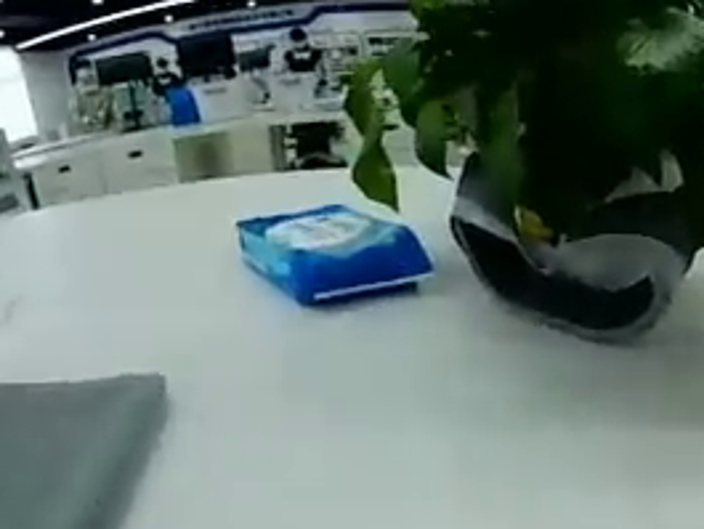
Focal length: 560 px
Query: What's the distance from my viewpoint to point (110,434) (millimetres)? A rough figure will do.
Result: Around 247 mm.
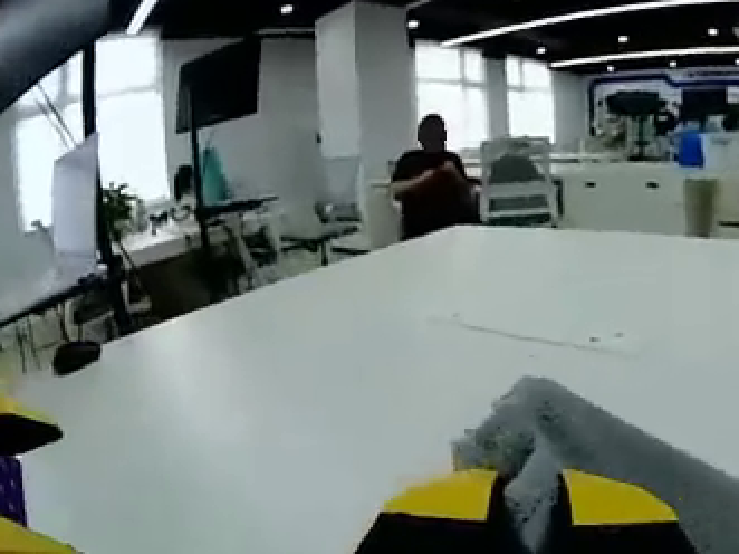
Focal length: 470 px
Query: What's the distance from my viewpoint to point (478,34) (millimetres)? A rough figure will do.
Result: Around 4908 mm.
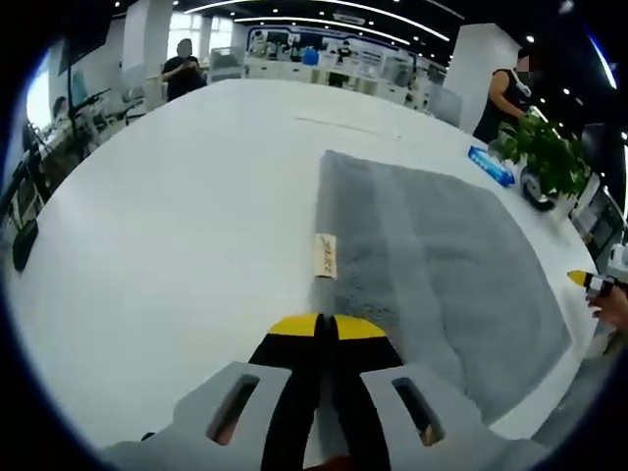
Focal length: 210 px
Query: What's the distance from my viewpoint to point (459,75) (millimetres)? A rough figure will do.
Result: Around 2173 mm.
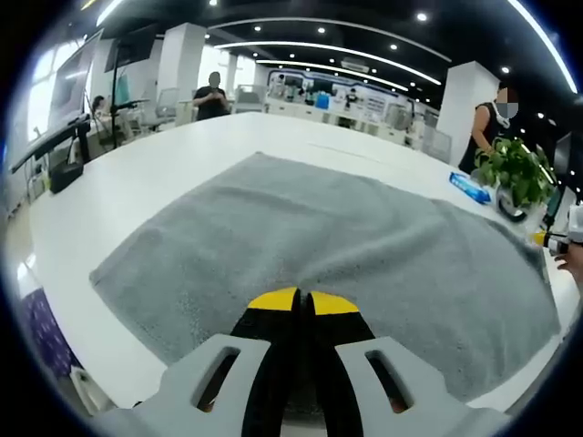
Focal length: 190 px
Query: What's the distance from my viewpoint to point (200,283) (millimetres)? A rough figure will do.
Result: Around 111 mm.
